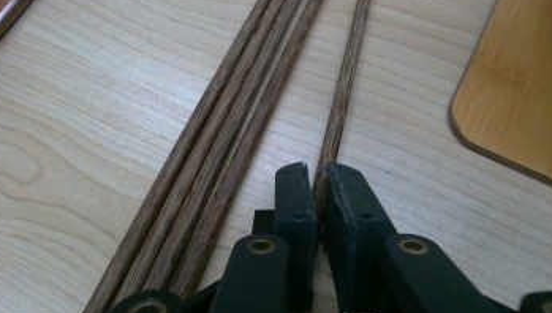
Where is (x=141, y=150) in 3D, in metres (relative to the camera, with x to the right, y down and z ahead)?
(-0.048, -0.002, 0.125)

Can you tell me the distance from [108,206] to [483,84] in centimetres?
13.9

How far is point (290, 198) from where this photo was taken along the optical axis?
0.081 m

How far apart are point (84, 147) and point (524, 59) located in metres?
0.164

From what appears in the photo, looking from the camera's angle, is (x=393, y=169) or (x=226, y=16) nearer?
(x=393, y=169)

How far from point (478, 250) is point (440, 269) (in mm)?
61

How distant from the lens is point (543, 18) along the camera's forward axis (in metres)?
0.129

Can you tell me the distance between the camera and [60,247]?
0.115m

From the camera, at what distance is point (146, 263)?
0.108 m

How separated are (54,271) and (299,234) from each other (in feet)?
0.294

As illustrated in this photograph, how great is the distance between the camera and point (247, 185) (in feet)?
0.390

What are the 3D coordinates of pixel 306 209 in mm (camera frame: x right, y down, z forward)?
(7, 12, 76)

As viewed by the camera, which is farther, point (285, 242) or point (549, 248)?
point (549, 248)

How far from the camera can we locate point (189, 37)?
0.455ft

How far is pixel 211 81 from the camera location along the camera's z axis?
0.128 m

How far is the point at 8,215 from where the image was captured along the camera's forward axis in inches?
4.72

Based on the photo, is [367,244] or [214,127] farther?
[214,127]

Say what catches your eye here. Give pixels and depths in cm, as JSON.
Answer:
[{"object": "wooden coaster", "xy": [535, 114], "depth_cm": 11.7}]
